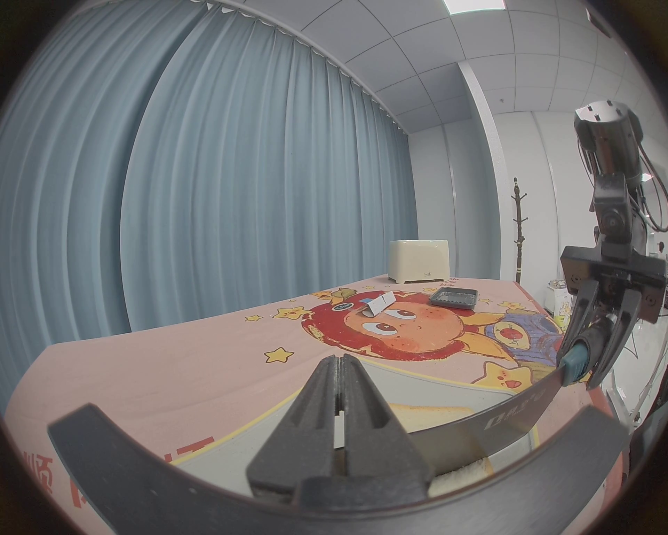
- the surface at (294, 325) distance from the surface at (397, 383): 20.8 centimeters.
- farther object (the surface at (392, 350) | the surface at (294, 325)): The surface at (294, 325).
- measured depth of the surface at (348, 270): 148.3 centimeters.
